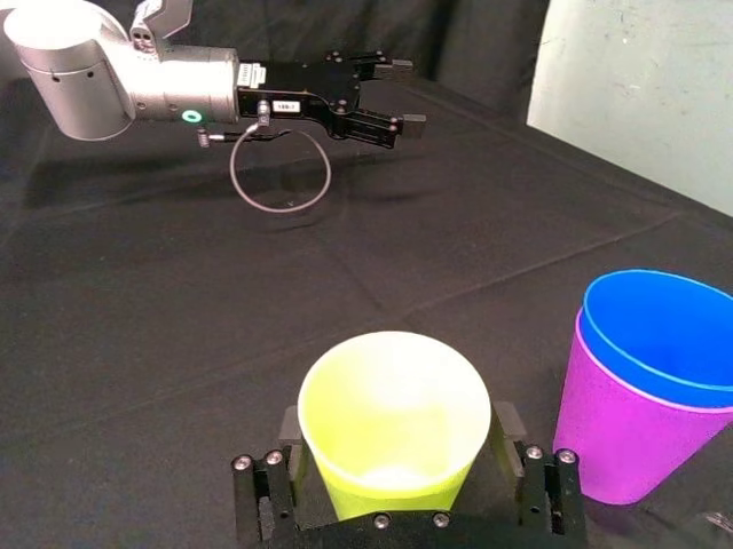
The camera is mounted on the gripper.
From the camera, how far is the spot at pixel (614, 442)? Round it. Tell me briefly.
0.17m from the camera.

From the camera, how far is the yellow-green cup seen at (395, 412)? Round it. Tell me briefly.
0.18m from the camera.

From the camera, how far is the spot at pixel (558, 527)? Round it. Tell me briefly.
0.14m from the camera.

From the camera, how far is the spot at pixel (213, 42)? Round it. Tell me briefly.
0.69m from the camera.

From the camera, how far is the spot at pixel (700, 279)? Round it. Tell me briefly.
0.33m from the camera.

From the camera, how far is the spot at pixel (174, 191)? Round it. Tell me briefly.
0.45m from the camera.

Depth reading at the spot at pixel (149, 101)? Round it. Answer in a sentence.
The depth is 0.34m.

